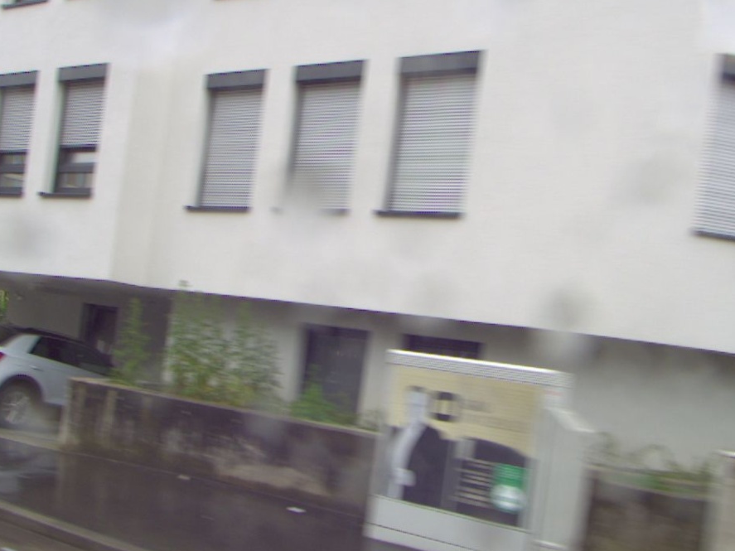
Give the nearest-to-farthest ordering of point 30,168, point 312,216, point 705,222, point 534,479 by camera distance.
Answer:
point 534,479, point 705,222, point 312,216, point 30,168

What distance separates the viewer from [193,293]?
1149 centimetres

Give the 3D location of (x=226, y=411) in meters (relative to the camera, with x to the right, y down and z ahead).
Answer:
(-1.48, 1.38, 8.46)

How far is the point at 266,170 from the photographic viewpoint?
10.7 m

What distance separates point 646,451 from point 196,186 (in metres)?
6.67

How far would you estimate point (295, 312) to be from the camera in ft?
35.6

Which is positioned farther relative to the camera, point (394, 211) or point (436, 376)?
point (394, 211)

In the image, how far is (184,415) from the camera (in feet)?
28.6

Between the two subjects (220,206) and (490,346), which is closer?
(490,346)

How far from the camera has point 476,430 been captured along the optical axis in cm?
649

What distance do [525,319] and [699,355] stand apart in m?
2.00

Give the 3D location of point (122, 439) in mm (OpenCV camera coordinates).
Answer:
(-2796, 1796, 9100)

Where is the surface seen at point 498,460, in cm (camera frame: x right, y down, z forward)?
(103, 140, 636)

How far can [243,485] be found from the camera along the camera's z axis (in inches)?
324

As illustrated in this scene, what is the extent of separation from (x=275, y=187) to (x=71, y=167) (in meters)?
3.37

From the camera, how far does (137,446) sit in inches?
354

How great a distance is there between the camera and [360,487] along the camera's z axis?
24.6 feet

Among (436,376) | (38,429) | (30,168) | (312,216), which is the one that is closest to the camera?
(436,376)

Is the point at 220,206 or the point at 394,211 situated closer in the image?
the point at 394,211

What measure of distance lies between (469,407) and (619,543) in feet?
5.17

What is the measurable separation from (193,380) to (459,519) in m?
6.10

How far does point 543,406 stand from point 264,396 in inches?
159

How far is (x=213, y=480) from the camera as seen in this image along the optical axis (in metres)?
8.37
